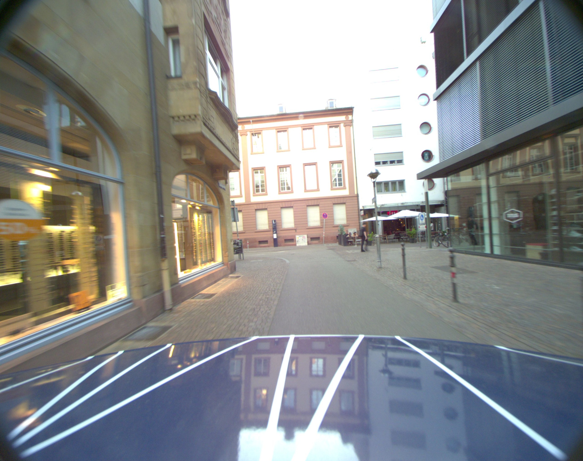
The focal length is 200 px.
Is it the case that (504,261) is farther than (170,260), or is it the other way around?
(504,261)

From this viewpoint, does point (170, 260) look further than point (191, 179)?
No

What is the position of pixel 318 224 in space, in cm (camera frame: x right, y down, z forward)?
(268, -86, 2145)

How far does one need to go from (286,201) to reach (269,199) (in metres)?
1.85

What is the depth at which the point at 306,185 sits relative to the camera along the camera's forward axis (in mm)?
21363

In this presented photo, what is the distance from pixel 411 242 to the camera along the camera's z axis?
16848 mm

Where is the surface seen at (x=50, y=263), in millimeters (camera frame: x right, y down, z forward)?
(-8545, 1078, 7210)

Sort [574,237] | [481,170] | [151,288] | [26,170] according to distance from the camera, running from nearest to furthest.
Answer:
[26,170]
[151,288]
[574,237]
[481,170]

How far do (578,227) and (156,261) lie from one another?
10142 mm

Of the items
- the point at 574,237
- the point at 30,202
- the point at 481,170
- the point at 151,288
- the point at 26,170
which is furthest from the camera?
the point at 481,170

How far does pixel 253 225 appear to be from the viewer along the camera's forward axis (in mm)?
21535

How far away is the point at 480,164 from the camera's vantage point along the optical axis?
311 inches

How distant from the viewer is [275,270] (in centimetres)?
893

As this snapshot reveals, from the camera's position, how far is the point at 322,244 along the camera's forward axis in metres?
21.2

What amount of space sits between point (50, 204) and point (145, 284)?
700 cm

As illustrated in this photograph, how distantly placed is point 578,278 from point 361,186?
16895mm

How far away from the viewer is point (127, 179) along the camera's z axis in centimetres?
355

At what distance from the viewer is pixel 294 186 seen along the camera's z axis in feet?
70.5

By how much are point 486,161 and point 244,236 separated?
18.9 m

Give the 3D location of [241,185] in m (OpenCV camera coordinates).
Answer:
(-5.35, -4.96, 21.50)

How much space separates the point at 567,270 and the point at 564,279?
65 cm

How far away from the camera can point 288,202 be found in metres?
21.3
